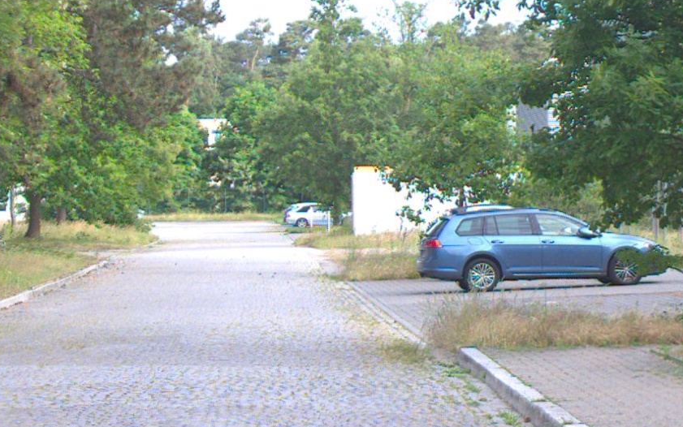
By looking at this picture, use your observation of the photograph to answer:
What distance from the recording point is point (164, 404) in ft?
69.2

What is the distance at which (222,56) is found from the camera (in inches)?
3122

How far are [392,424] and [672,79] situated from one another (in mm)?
8231

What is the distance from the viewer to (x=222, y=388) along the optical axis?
23.0 m

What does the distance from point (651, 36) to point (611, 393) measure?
29.8 ft

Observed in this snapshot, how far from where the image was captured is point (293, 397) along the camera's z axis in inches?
878

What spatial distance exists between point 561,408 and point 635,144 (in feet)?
28.6

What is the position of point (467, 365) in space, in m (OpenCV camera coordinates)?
(1.23, 1.49, 27.33)

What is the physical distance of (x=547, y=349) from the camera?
27.0 m

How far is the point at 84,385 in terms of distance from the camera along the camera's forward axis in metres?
23.3

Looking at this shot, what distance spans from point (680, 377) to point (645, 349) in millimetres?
4137

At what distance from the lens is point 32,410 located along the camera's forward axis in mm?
20727

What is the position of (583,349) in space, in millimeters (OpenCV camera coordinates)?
(2340, 1308, 26922)

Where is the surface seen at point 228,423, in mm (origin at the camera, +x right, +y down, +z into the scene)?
(-797, 1470, 19579)

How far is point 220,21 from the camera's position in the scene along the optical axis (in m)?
75.6

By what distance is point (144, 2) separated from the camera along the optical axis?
2518 inches
